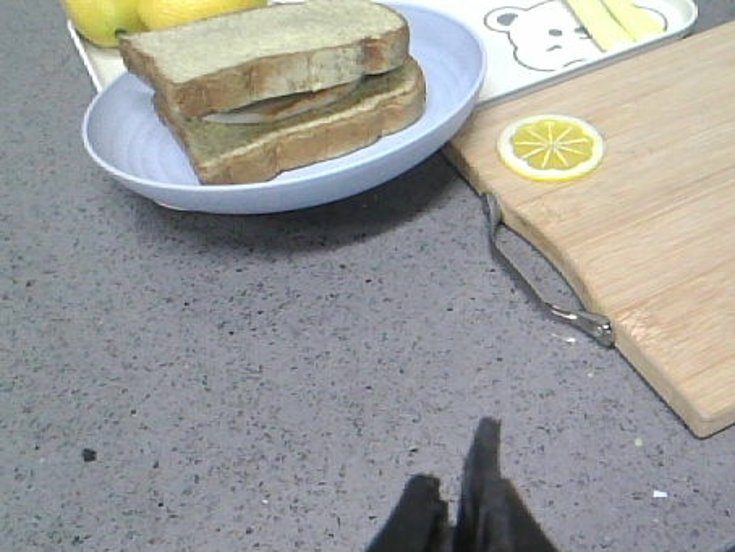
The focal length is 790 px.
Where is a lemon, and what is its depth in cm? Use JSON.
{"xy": [551, 146], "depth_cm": 43.7}
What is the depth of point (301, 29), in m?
0.42
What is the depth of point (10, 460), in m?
0.34
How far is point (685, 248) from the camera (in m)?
0.39
